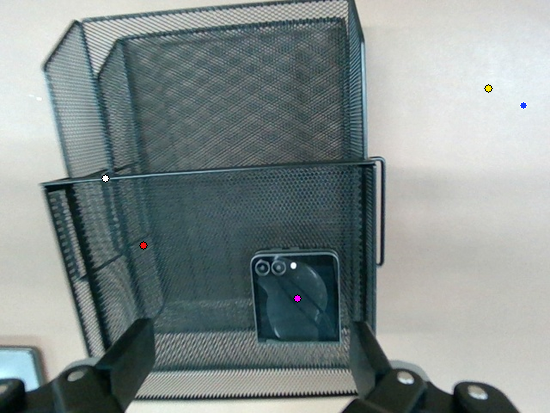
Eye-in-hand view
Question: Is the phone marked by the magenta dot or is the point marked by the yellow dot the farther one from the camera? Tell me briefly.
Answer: The farther one is the point marked by the yellow dot.

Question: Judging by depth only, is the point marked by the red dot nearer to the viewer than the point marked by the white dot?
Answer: no

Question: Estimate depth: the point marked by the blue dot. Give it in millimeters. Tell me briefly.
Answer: Depth: 361 mm.

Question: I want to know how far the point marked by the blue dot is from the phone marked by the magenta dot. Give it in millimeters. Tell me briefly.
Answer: That's roughly 327 mm.

